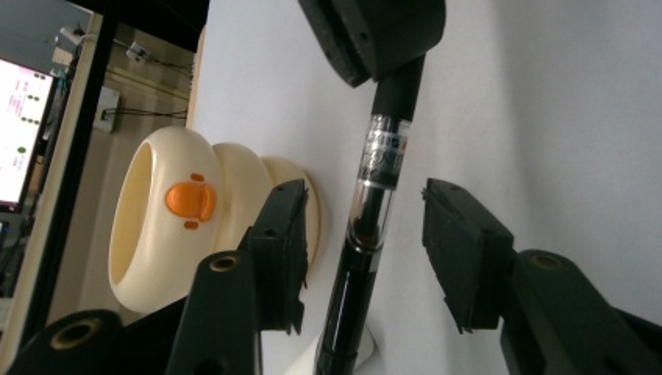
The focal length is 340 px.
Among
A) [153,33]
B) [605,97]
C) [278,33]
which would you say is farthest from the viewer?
[153,33]

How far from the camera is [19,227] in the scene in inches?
52.42

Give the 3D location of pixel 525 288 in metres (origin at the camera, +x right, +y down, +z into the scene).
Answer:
(0.036, 0.019, 0.062)

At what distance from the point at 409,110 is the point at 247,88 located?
0.294 meters

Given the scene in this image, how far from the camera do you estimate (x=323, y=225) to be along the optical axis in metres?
0.217

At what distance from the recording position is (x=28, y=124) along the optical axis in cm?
141.3

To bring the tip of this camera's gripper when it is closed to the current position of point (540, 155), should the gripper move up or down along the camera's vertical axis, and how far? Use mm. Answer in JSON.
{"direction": "up", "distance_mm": 20}

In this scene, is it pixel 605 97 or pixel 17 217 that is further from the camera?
pixel 17 217

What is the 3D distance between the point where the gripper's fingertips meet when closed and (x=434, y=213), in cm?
2.8

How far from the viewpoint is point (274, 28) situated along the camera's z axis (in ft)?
1.091

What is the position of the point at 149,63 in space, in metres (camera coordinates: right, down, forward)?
(-0.815, -0.555, 1.501)

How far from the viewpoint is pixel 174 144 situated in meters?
0.171

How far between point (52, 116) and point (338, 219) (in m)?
1.798

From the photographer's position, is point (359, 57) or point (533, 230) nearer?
point (359, 57)

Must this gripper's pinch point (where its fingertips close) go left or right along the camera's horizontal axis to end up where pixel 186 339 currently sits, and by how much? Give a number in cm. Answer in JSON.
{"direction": "left", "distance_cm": 3.2}

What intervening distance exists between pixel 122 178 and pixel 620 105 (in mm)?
1530

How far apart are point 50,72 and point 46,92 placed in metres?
0.109

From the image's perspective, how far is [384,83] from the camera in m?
0.093

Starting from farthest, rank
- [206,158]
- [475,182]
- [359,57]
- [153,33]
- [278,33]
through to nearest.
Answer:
1. [153,33]
2. [278,33]
3. [206,158]
4. [475,182]
5. [359,57]

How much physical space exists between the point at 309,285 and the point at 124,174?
1396 millimetres

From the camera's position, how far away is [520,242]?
12.9 cm

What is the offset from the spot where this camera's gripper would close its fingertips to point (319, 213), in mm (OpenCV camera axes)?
(-18, 9, 109)

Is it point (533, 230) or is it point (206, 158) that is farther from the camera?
point (206, 158)

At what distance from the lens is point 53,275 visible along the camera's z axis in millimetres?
867

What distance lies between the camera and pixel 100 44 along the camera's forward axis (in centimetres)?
111.6

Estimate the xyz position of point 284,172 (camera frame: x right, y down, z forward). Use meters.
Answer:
(-0.029, -0.010, 0.214)

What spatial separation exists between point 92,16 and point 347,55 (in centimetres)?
158.6
